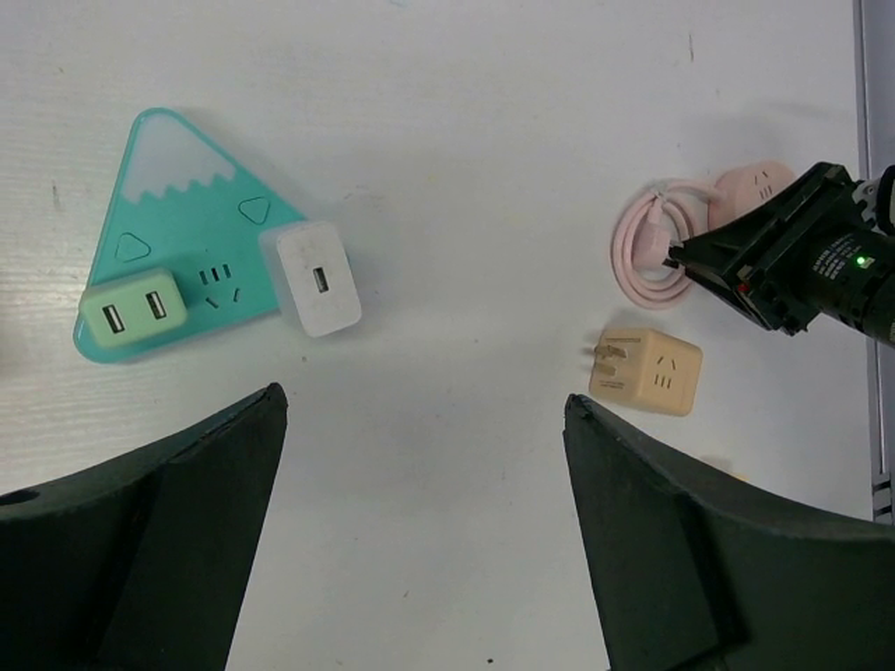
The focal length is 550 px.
(1) A time-of-flight sensor at the camera times light round trips. Which gives the shorter round trip: the white charger or the tan cube adapter?
Solution: the white charger
(2) Is it untrue that the white charger is not left of the tan cube adapter?
Solution: yes
(3) To drag the tan cube adapter toward the middle of the image, which side of it do you hold, left or right?
Solution: left
(4) Which way should the white charger slide to get farther from the centre of the photo, left or right?
Solution: left
(5) Right or left: which direction should I push the teal triangular power strip to widen its gap from the photo's centre line?
Solution: left
(6) To push the teal triangular power strip off the nearer of the photo's left and right edges, which side of it do I poke, left or right?
Solution: right
